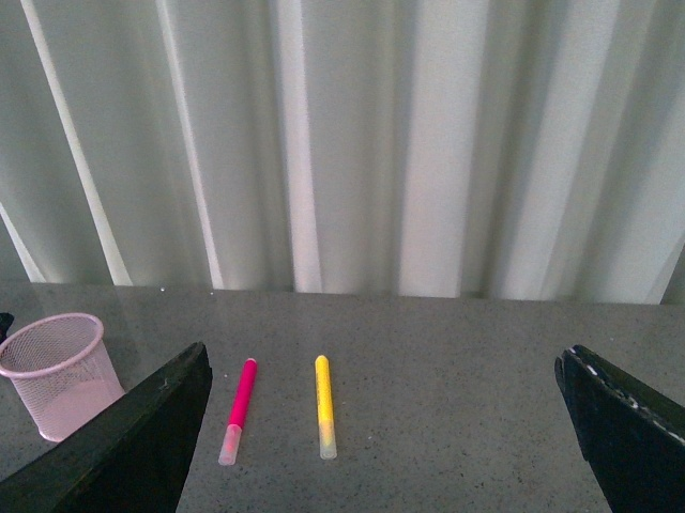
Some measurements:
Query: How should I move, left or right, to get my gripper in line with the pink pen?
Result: left
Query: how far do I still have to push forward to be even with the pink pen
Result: 21.6 cm
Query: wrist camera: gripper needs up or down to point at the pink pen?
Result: down
